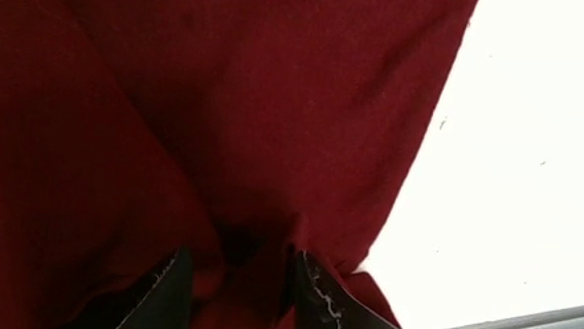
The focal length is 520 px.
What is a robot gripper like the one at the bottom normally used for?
Grasping and moving objects

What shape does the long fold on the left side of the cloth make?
A gently curving diagonal line

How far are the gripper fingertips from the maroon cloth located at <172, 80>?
5.5 centimeters

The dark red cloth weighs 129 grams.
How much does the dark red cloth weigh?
The dark red cloth weighs 129 grams.

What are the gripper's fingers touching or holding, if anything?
The gripper appears to be pinching a bunched-up part of the dark red cloth.

